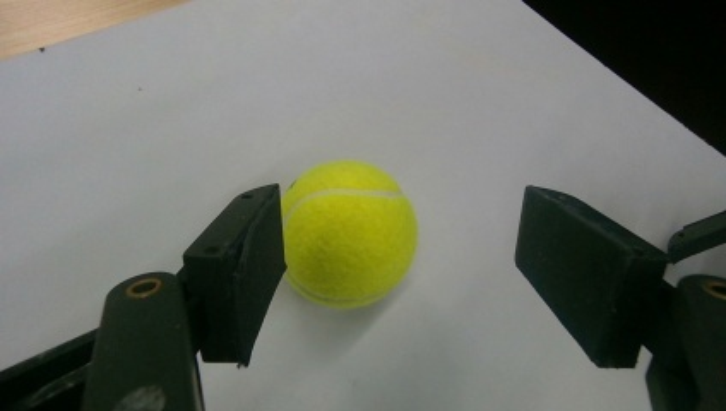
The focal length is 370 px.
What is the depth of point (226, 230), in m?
0.077
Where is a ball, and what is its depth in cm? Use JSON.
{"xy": [348, 233], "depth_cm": 14.3}
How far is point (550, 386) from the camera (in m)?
0.203
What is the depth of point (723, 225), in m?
0.218
